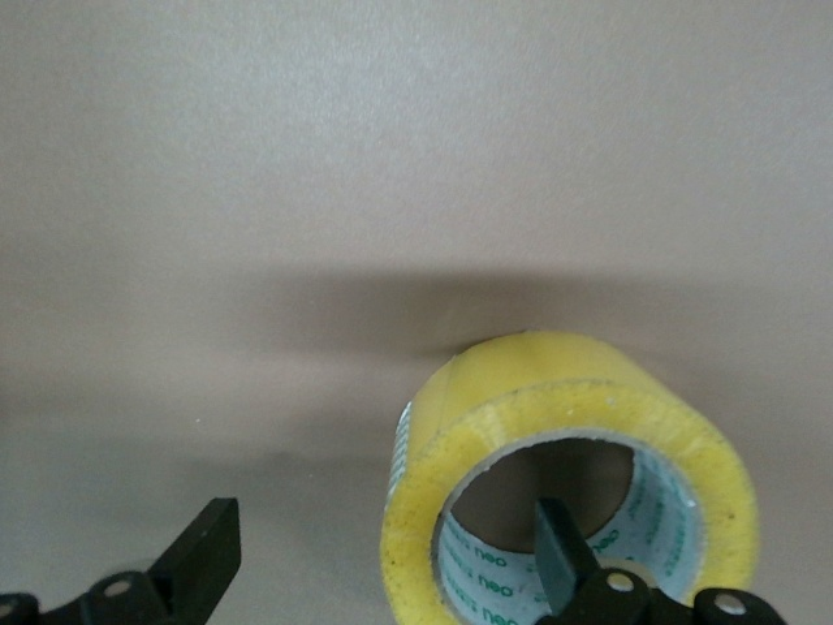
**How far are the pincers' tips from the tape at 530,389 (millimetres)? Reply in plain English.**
The distance separating the tape at 530,389 from the fingertips is 68mm.

